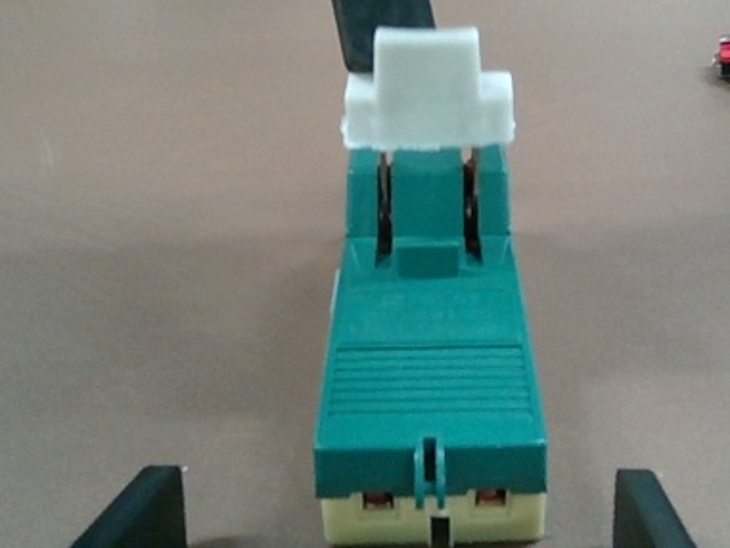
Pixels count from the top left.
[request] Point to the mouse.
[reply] There isn't a mouse in this view.
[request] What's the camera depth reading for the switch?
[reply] 14.8 centimeters
